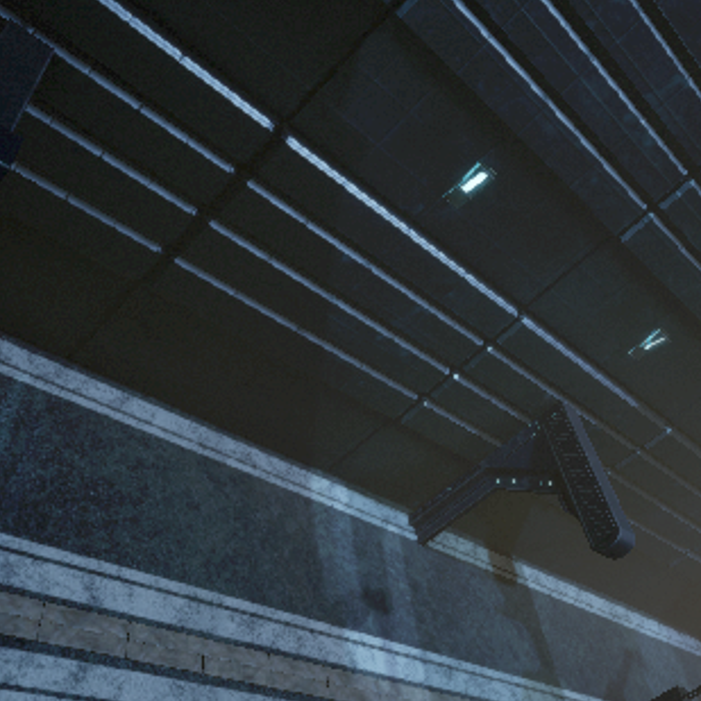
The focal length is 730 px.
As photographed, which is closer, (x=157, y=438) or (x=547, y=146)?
(x=547, y=146)

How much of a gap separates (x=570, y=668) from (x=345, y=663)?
814 centimetres

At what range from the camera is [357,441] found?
1628cm

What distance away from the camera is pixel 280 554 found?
1433cm

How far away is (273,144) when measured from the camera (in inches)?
443

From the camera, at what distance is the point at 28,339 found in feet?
44.1

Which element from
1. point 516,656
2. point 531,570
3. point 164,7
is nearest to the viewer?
point 164,7

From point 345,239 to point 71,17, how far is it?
5116mm

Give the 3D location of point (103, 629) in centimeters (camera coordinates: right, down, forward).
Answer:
(-336, 389, 1106)

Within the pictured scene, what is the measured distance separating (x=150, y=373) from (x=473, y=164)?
23.3 feet

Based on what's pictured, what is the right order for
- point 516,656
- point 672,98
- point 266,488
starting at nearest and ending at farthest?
1. point 672,98
2. point 266,488
3. point 516,656

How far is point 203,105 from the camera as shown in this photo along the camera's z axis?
34.9 ft

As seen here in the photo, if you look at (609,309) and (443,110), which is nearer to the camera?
(443,110)

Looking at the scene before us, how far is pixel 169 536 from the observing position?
12.9 meters

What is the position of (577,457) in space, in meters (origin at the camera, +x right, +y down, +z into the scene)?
(4.83, 2.23, 14.82)

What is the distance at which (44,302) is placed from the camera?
1295 cm

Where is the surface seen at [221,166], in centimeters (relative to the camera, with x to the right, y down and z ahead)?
(-188, -281, 1133)

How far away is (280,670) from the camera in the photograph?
41.4 feet

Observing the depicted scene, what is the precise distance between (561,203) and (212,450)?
823 cm

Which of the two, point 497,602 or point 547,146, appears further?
point 497,602

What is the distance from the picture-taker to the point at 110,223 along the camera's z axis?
466 inches

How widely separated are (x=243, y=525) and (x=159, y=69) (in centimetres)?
814

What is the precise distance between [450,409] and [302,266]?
5.02 meters
